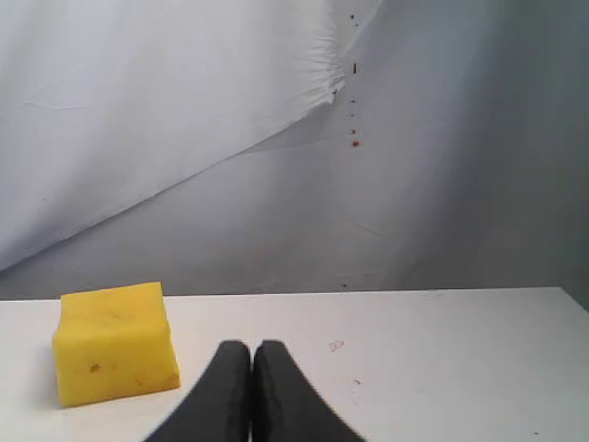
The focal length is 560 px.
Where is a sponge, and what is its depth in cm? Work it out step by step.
Pixel: (113, 349)
Opposite edges: (54, 352), (169, 336)
Apparent span = √((169 − 54)² + (352 − 336)²) = 116 px
True span ≈ 9.9 cm
Distance from the camera = focal length × true span ÷ apparent span = 560 × 9.9 ÷ 116 = 47.8 cm
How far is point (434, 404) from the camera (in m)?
0.49
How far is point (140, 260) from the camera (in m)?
1.04
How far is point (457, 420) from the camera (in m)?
0.47
